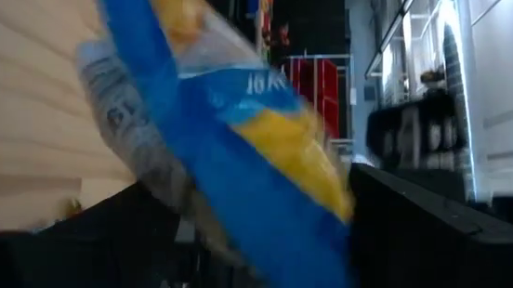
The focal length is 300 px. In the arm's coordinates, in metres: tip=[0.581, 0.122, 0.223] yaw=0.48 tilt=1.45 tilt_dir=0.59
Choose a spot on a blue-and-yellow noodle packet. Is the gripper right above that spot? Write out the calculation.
Blue-and-yellow noodle packet: pixel (239, 128)
Where the gripper would land: left of the picture
Error right in the picture ≈ -0.034 m, after correcting for the viewing angle (in raw pixels, the point is right of the landing spot)
Error up in the picture ≈ 0.026 m
Picture right, in the arm's axes = (cos(yaw), sin(yaw)) = (cos(0.48), sin(0.48)) = (0.887, 0.462)
Picture up, in the arm's axes = (-sin(yaw), cos(yaw)) = (-0.462, 0.887)
Move = error right × picture right + error up × picture up = -0.034 × (0.887, 0.462) + 0.026 × (-0.462, 0.887) = (-0.042, 0.007) m
Target = tip + move = (0.581, 0.122) + (-0.042, 0.007) = (0.539, 0.129) m
Length of the move = √((-0.042)² + 0.007²) = 0.043 m
Lined up (within 0.02 m)? 0.043 ≥ 0.02, so no
